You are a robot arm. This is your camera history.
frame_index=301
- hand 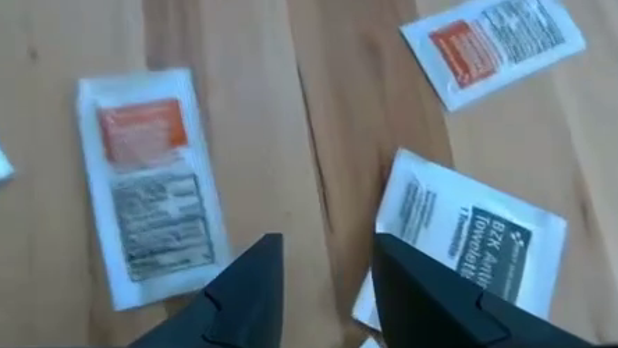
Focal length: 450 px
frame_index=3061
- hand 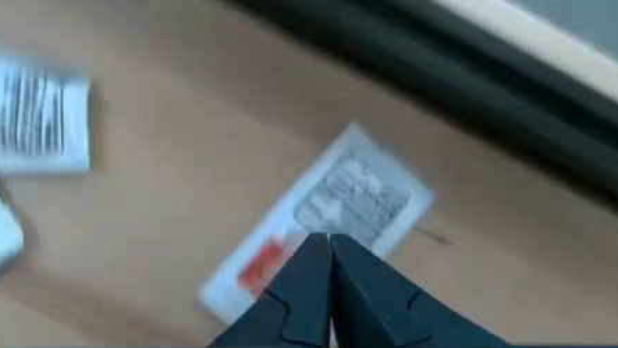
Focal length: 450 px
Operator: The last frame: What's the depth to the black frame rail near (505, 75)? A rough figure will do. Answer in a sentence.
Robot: The scene depth at the black frame rail near (505, 75) is 12 centimeters.
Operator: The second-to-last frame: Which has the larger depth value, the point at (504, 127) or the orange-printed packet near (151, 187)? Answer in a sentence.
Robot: Of the point at (504, 127) and the orange-printed packet near (151, 187), the one farther from the camera is the point at (504, 127).
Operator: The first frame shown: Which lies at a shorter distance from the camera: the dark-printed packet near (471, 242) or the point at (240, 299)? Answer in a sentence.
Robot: Measured from the camera, the closer of the dark-printed packet near (471, 242) and the point at (240, 299) is the point at (240, 299).
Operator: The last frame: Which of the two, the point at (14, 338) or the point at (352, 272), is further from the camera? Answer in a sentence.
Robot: Measured from the camera, the farther of the point at (14, 338) and the point at (352, 272) is the point at (14, 338).
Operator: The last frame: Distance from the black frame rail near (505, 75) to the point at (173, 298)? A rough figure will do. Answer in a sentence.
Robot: The vector from the point at (173, 298) to the black frame rail near (505, 75) has a length of 11 centimeters.
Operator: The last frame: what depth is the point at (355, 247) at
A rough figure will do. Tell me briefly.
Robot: The scene depth at the point at (355, 247) is 10 centimeters.
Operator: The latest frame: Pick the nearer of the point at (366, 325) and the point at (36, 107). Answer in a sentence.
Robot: In the depth comparison of the point at (366, 325) and the point at (36, 107), the closer one is the point at (366, 325).
